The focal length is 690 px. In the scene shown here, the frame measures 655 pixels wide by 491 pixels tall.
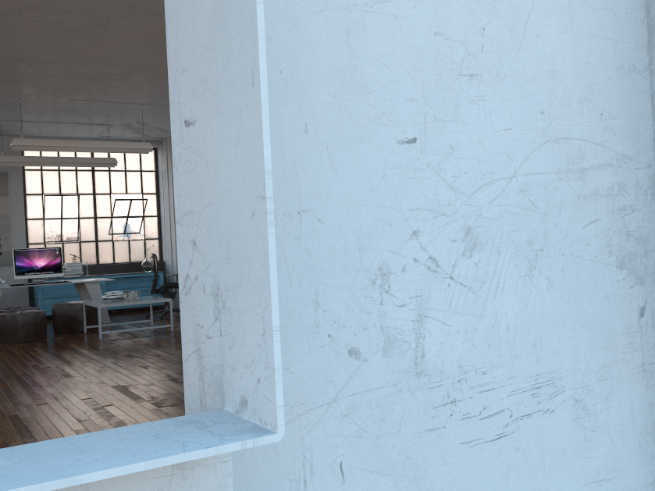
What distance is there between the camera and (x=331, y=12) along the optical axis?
1354 millimetres

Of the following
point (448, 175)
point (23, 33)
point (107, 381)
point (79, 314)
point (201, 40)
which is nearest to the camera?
point (201, 40)

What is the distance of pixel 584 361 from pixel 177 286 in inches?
403

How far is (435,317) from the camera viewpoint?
4.83ft

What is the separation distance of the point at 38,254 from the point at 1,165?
1.51 meters

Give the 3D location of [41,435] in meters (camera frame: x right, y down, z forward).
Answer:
(-1.80, 1.19, 4.38)

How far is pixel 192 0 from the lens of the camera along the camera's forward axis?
108cm

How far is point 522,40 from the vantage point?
162 cm

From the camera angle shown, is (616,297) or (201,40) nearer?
(201,40)

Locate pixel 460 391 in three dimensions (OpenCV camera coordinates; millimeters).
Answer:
(288, 317, 1502)

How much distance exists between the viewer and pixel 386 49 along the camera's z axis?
1419mm

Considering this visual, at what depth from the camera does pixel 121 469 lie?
0.78 m

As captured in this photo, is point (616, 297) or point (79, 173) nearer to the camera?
point (616, 297)

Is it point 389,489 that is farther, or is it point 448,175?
point 448,175

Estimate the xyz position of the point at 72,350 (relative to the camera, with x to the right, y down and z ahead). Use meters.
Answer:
(-2.99, 1.23, 8.17)

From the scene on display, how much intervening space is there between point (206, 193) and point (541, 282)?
92 cm

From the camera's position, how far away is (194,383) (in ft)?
3.77

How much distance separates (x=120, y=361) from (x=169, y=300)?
2446 millimetres

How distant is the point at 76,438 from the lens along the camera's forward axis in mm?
915

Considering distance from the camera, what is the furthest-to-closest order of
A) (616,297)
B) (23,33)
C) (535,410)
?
1. (23,33)
2. (616,297)
3. (535,410)

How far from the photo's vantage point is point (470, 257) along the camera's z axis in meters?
1.53

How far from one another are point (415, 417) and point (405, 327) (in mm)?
189

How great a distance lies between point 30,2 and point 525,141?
546cm
